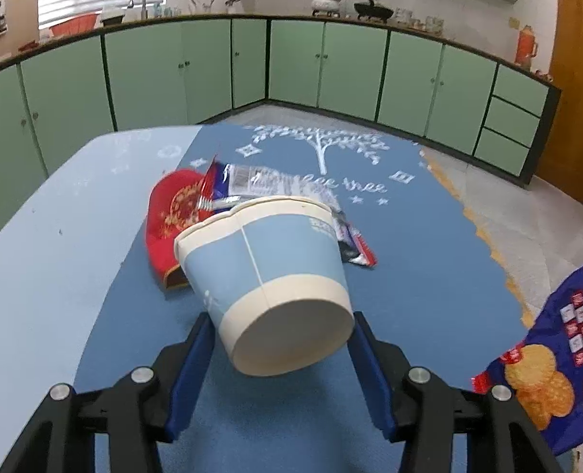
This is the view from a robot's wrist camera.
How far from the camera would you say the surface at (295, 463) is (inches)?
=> Around 4.4 in.
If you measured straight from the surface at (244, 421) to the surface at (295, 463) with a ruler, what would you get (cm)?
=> Around 3.4 cm.
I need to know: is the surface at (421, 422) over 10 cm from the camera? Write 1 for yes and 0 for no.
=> 0
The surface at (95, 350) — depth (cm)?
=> 14.5 cm from the camera.
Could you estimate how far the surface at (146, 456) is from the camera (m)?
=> 0.043 m or so.
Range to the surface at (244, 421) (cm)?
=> About 12.7 cm.
